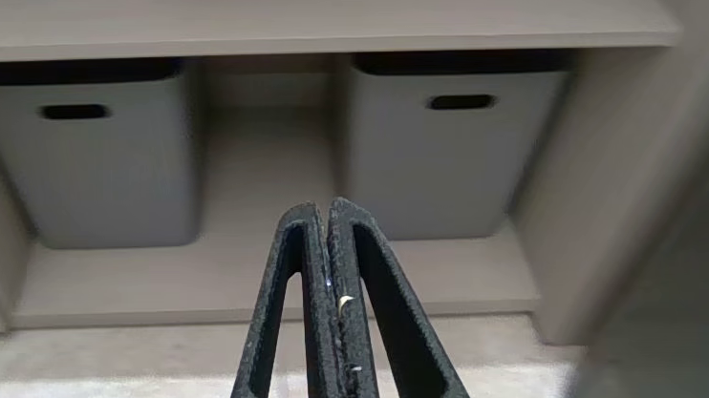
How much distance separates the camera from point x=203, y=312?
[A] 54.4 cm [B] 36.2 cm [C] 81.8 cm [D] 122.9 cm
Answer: C
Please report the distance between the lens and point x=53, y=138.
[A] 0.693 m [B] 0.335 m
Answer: A
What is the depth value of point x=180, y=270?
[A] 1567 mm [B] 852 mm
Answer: B
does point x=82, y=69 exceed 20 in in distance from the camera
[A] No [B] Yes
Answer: B
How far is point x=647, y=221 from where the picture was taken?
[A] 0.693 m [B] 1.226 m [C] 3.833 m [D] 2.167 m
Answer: A
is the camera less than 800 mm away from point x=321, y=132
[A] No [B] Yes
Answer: A
